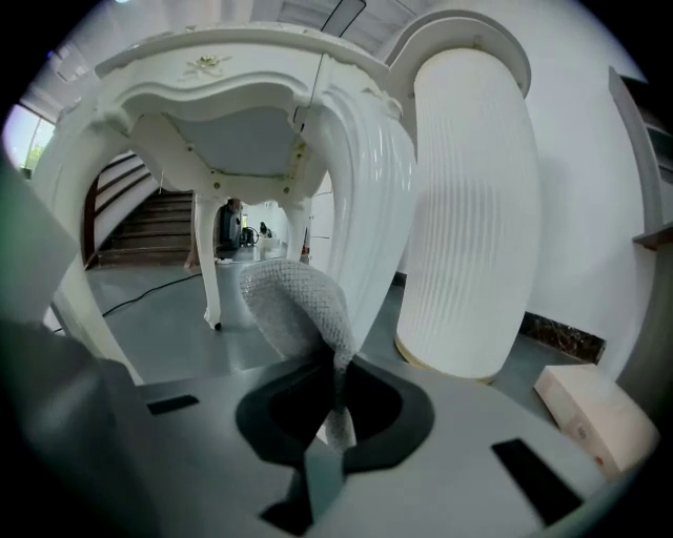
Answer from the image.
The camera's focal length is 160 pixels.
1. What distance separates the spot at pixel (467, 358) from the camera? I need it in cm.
21.1 cm
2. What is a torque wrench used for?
It is used to tighten bolts or nuts to a specific torque.
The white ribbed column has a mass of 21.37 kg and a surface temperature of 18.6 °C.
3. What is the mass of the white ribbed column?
21.37 kg
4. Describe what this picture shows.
A wide-angle view from a gripper holding a grey textured cloth, with an ornate white table, a white ribbed column, a pale box and a staircase in a room with a grey floor.
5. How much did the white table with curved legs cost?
I can't tell the table's price from a photo.
